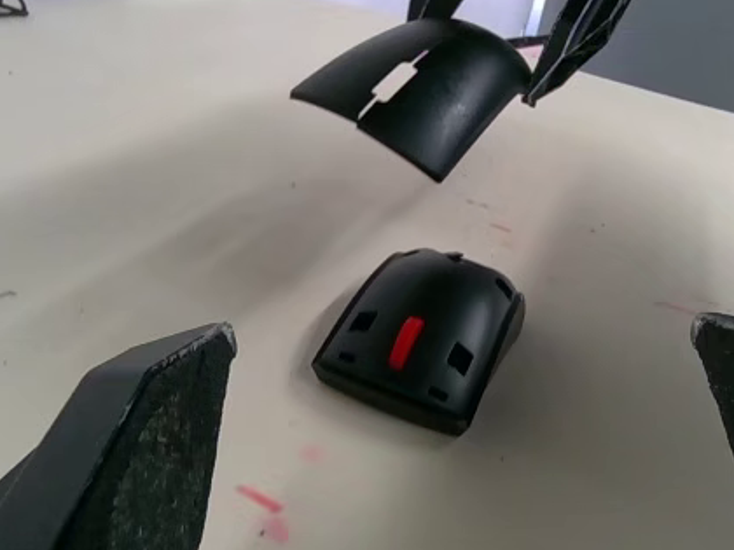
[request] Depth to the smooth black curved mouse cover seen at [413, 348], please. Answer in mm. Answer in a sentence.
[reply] Along the camera's viewing axis, the smooth black curved mouse cover seen at [413, 348] is 227 mm out.
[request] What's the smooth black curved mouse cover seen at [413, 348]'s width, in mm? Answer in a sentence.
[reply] The real-world width of the smooth black curved mouse cover seen at [413, 348] is close to 56 mm.
